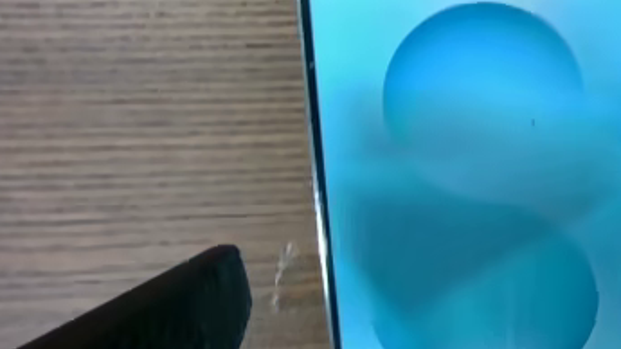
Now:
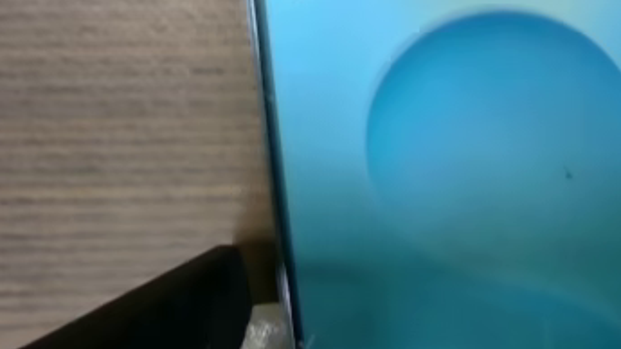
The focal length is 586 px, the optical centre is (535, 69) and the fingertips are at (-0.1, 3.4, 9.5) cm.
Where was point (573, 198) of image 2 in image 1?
[534, 141]
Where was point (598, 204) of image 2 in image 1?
[553, 145]
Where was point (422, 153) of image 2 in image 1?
[425, 105]
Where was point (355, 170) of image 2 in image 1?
[375, 116]
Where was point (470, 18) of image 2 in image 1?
[463, 8]
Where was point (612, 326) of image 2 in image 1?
[563, 236]
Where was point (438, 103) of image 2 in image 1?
[438, 69]
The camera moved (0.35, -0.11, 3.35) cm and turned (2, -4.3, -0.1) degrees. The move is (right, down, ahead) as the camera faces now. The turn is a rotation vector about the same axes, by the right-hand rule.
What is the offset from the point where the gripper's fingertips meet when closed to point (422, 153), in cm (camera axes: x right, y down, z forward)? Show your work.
Same point in image 1: (425, 105)
Lens distortion: small
Without the rotation = (425, 105) rotated by (-2, 4.3, 0.1) degrees = (470, 125)
Shift in x = 470 - 422 = 48 px
Pixels from centre = 470 - 535 = -65 px
Depth = (focal length · move right - pixels from centre · move ahead) / shift = (586 · 0.35 - (-65) · 3.35) / 48 = (205.1 - (-217.75)) / 48 = 422.85 / 48 = 8.8 cm
Right of the camera = (x - centre x) · depth / focal length = (422 - 535) · 8.8 / 586 = -1.7 cm
Down from the camera = (y - centre y) · depth / focal length = (153 - 69) · 8.8 / 586 = 1.3 cm
Offset = (right, down, depth) - fingertips = (-1.7, 1.3, 8.8) - (-0.1, 3.4, 9.5) = (-1.6, -2.1, -0.7) cm
Would the fingertips close on that exact spot? no
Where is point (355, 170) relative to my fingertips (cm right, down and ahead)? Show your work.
Same point in image 1: (375, 116)
Lens distortion: small
Without the rotation = (375, 116) rotated by (-2, 4.3, 0.1) degrees = (421, 135)
Shift in x = 421 - 355 = 66 px
Pixels from centre = 421 - 535 = -114 px
Depth = (focal length · move right - pixels from centre · move ahead) / shift = (586 · 0.35 - (-114) · 3.35) / 66 = (205.1 - (-381.9)) / 66 = 587 / 66 = 8.9 cm
Right of the camera = (x - centre x) · depth / focal length = (355 - 535) · 8.9 / 586 = -2.7 cm
Down from the camera = (y - centre y) · depth / focal length = (170 - 69) · 8.9 / 586 = 1.5 cm
Offset = (right, down, depth) - fingertips = (-2.7, 1.5, 8.9) - (-0.1, 3.4, 9.5) = (-2.6, -1.9, -0.6) cm
Would the fingertips close on that exact spot? no
